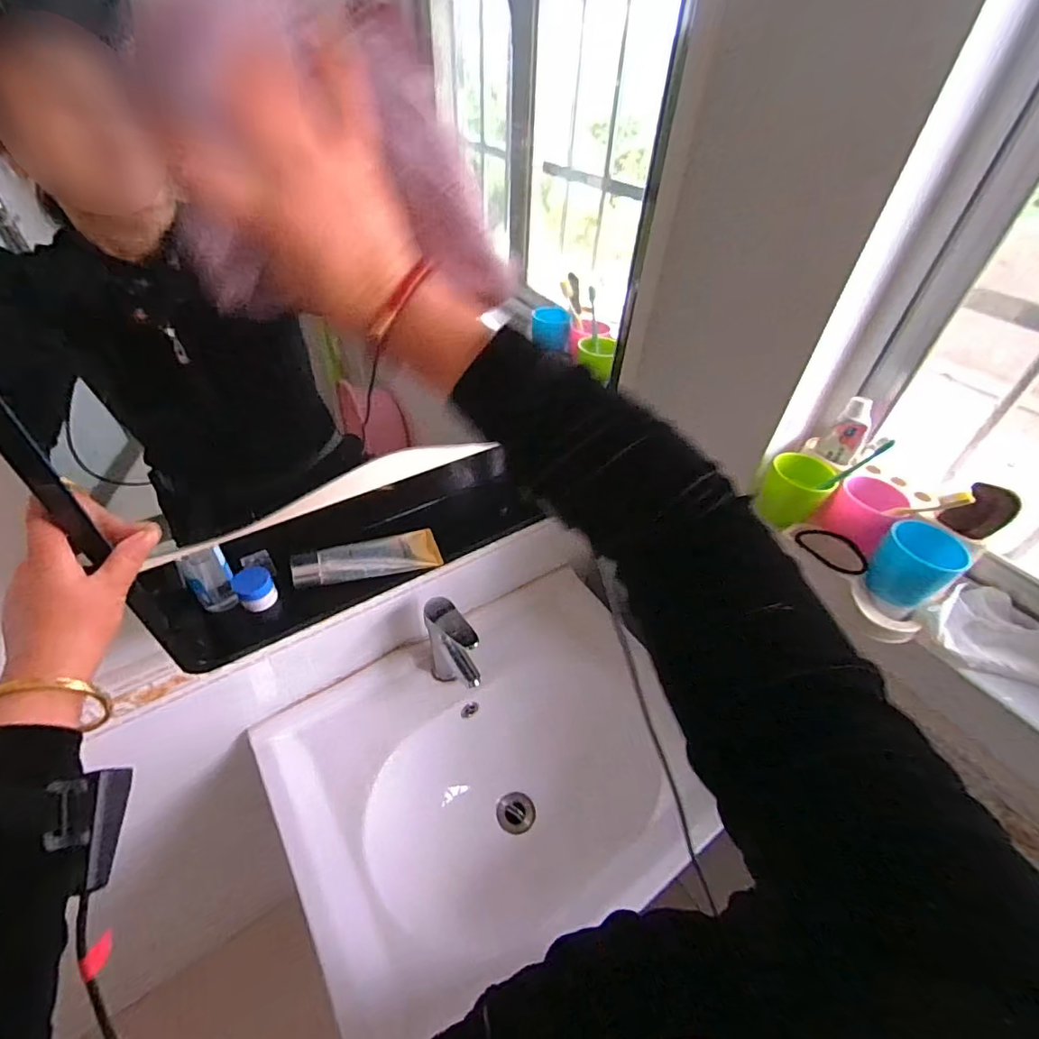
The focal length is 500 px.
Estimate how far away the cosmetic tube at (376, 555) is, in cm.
58.1
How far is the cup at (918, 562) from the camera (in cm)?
56.4
